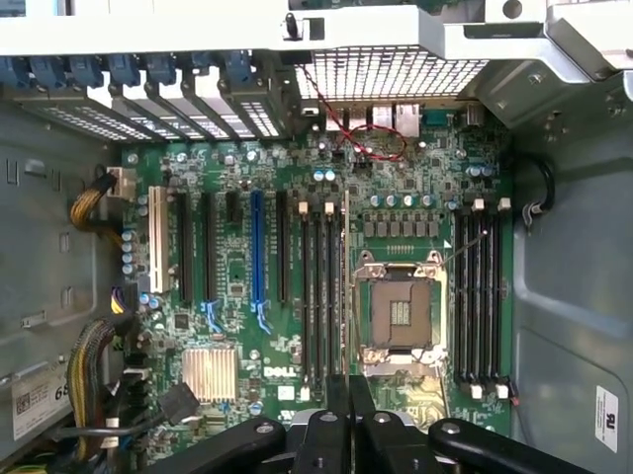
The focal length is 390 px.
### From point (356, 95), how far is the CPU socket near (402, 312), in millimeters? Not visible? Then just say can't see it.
174 mm

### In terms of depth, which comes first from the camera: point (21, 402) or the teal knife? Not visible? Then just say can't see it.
can't see it

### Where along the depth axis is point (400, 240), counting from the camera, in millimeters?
Estimated at 319 mm.

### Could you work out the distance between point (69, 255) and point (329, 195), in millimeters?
About 197 mm apart.

